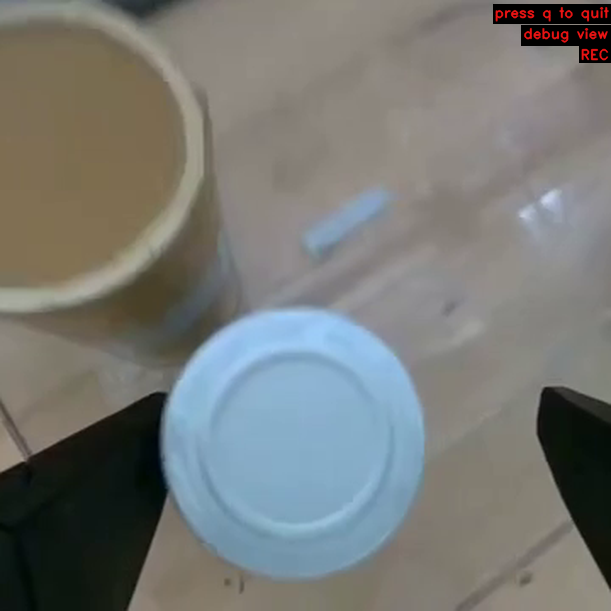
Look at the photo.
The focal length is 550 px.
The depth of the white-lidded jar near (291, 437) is 8 centimeters.
